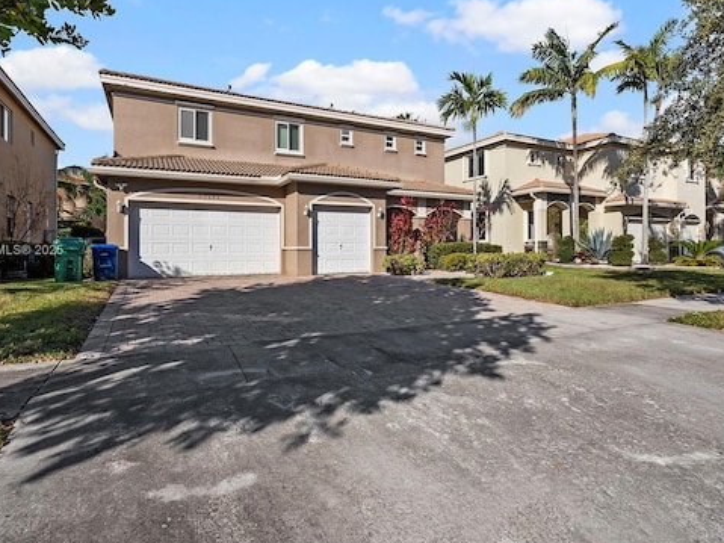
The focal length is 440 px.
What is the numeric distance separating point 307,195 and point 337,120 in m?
5.56

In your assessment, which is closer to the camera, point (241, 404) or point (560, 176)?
point (241, 404)

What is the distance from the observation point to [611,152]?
2573cm

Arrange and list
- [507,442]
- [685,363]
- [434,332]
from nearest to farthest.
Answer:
[507,442], [685,363], [434,332]

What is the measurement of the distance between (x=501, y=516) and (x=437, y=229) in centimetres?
1782

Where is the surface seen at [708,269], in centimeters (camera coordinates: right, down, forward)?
(1441, -10, 1883)

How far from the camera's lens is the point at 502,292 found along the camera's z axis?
11767 mm

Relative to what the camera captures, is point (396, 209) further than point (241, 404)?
Yes

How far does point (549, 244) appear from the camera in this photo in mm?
23932

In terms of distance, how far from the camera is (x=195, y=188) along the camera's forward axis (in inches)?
595

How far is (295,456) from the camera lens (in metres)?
3.30

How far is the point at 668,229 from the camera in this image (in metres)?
26.6

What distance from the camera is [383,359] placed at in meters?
5.84

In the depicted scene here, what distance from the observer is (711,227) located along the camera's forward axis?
29.9m

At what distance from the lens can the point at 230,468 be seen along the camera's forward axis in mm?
3100

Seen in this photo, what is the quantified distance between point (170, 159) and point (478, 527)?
16.2 metres

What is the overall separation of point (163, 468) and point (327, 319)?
5195 mm

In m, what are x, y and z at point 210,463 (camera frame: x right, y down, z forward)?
(-1.06, 1.33, 3.15)

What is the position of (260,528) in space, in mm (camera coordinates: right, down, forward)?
(-559, 1409, 2509)

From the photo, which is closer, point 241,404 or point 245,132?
point 241,404

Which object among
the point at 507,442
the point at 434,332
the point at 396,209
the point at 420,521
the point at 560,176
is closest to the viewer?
the point at 420,521

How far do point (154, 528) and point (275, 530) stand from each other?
66 cm

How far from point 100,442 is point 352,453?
193 centimetres
